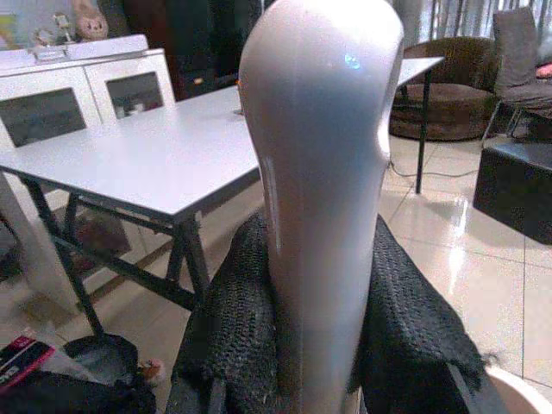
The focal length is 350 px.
How long would a straight line from the surface at <331, 316> to the surface at <336, 395> be? Reply in plain English. They're about 0.021m apart.
How long would a straight line from the surface at <160, 104> to the surface at <25, 40> be? Reply in plain English. They're about 0.493m apart.
How long would a straight line from the surface at <92, 112> to the surface at <72, 227> be? Reply in plain English. They're about 0.504m apart.
Does the surface at <336, 395> appear closer to the camera than the surface at <160, 104> in this picture? yes
Estimate the extra distance from the camera to the surface at <72, 227> compared with the surface at <180, 217>. Reply in plain English. 0.415m more distance.
Could you estimate how far the surface at <92, 112> is from the camera? Reply in plain English. The camera is 1.178m from the surface at <92, 112>.
